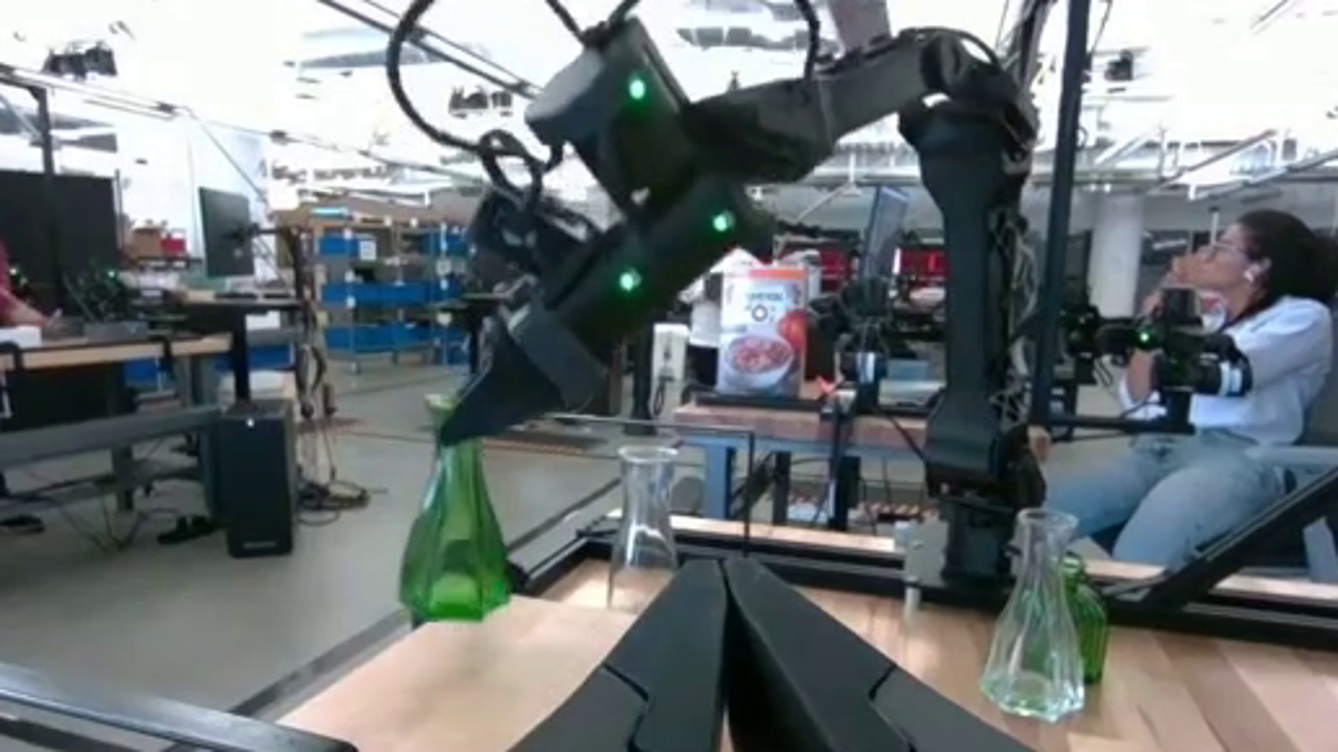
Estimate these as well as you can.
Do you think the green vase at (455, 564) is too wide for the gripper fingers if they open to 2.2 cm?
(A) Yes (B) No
(A)
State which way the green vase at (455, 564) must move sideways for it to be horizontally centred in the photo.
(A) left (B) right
(B)
